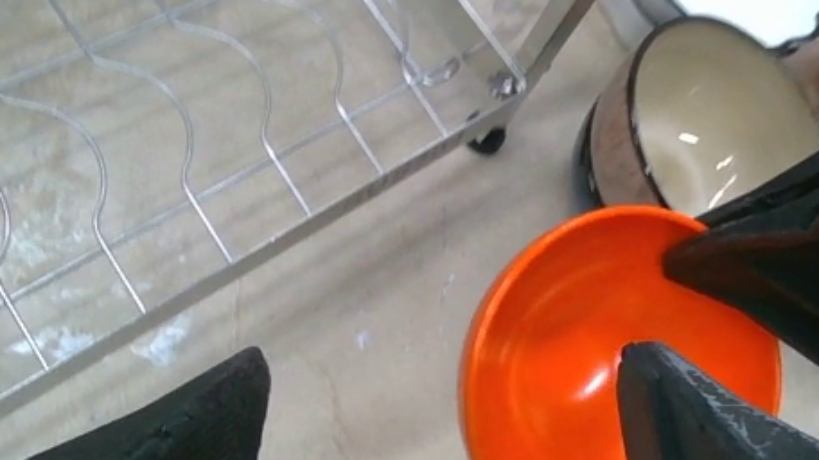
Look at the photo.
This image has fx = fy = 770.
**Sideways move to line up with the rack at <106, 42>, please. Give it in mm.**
That's 184mm left.

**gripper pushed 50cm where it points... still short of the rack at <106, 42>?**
No

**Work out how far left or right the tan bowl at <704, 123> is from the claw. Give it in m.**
Something like 0.116m right.

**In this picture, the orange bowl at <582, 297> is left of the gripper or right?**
Pretty sure it's right.

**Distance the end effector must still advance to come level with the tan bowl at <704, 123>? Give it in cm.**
I'd say 22.8cm.

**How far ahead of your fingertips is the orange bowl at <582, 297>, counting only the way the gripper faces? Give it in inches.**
I'd say 3.2in.

